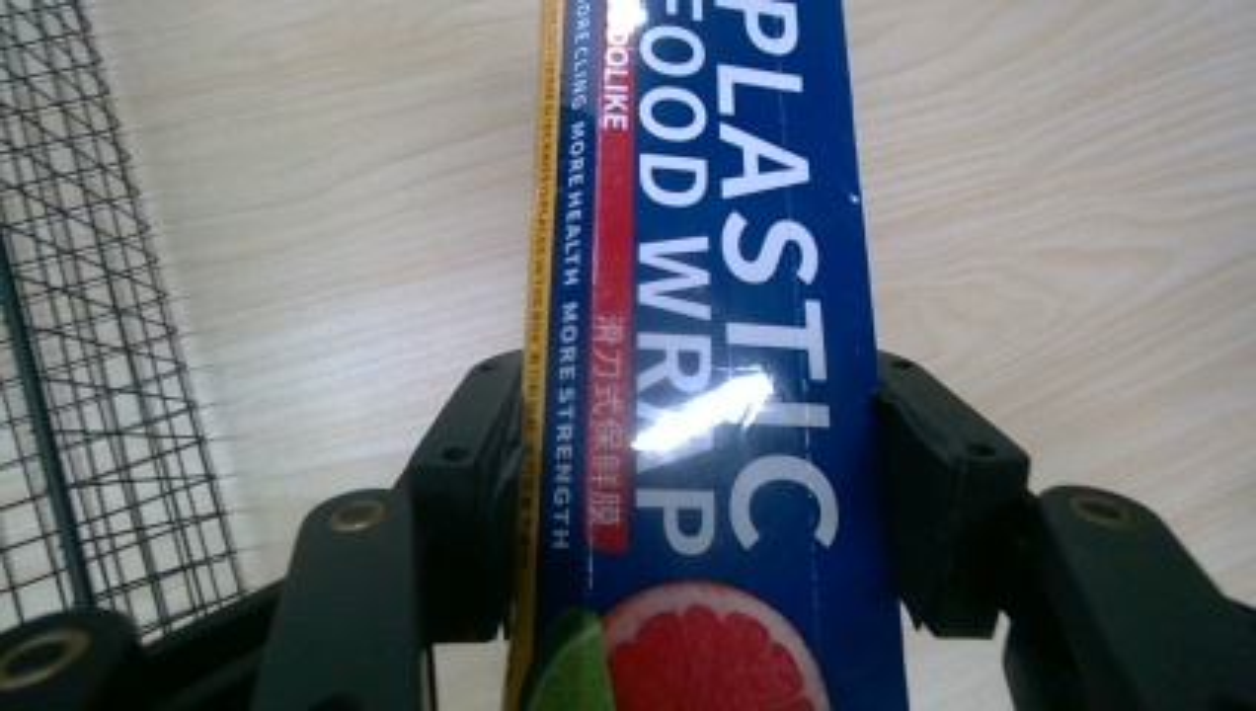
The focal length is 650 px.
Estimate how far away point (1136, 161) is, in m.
0.289
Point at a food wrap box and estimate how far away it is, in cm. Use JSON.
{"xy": [703, 599], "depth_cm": 7.6}
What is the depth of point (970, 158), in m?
0.279
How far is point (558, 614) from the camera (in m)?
0.074
